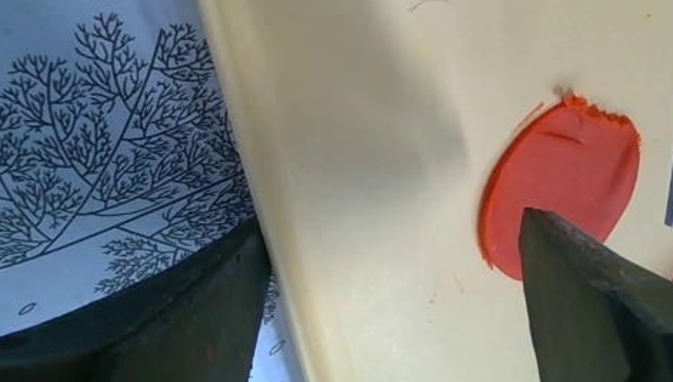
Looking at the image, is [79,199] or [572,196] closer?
[79,199]

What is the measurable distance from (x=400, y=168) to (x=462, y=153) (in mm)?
19

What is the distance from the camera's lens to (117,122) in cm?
12.8

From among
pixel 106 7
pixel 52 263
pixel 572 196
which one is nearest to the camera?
pixel 106 7

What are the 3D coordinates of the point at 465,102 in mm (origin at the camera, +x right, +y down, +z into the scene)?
(33, -23, 156)

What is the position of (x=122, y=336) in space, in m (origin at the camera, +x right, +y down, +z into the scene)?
(-0.025, 0.017, 0.078)

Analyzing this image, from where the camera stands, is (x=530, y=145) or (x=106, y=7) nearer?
(x=106, y=7)

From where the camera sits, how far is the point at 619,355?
0.081 m

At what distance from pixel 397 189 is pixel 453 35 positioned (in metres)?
0.043

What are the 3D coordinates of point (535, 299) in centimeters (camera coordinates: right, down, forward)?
(4.4, 2.4, 13.5)

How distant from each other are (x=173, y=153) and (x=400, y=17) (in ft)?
0.191

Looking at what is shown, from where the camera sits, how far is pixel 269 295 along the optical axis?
0.168 metres

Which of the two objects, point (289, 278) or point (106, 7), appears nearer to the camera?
point (106, 7)

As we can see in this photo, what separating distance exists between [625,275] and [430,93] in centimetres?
7.1

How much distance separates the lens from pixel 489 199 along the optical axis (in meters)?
0.175

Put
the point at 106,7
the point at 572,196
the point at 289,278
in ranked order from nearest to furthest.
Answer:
the point at 106,7 < the point at 289,278 < the point at 572,196

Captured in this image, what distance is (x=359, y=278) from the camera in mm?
173

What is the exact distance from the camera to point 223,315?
4.58 inches

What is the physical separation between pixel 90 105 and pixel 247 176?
35mm

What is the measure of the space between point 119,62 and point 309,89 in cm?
3.9

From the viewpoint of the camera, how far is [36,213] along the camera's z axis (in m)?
0.132

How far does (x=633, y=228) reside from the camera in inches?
8.39

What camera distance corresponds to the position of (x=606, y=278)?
94 millimetres
